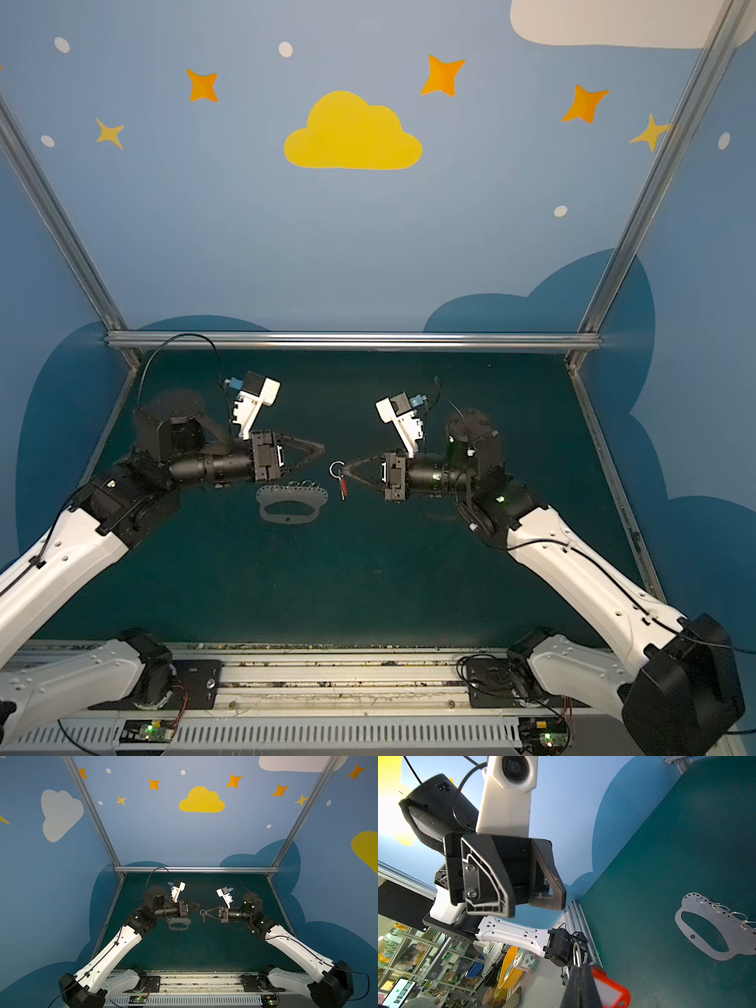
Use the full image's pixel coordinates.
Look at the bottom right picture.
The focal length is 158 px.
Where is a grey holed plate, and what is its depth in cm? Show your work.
Location: (739, 940)
Opposite edges: (708, 955), (729, 909)
Apparent size = √((729 - 708)² + (955 - 909)²) = 51 px
True size ≈ 9.2 cm
Depth = focal length × true size / apparent size = 158 × 9.2 / 51 = 28.5 cm
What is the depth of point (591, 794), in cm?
64.4
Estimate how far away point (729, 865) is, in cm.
34.0
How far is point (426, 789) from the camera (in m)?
0.162
